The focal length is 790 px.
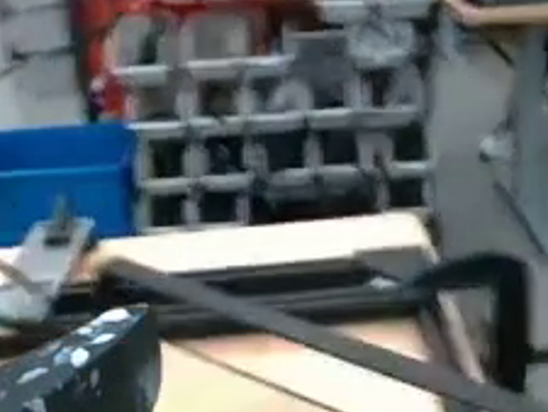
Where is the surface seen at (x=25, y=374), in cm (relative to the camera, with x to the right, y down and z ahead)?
(-2.5, 1.7, 8.5)

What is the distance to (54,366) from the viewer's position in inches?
3.43

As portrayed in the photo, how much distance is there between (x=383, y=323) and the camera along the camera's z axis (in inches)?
24.57

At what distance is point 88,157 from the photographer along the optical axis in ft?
8.116

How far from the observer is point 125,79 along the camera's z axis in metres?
2.474

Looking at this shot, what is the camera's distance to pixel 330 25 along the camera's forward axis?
226.8cm

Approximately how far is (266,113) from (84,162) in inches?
22.68

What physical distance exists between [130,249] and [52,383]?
2.468 ft

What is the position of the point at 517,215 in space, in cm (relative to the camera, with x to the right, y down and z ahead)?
(87.8, 3.5, 274.8)

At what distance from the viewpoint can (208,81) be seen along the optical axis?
2448 millimetres

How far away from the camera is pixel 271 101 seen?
241.6cm

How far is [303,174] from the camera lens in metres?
2.484

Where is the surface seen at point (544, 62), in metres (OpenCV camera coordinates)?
(0.922, -0.490, 2.590)

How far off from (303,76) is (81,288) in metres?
1.747

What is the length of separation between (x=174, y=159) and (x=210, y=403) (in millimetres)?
2269

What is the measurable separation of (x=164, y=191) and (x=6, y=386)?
8.023ft

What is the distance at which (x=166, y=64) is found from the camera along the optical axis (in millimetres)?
2452

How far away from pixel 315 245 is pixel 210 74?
1.701m
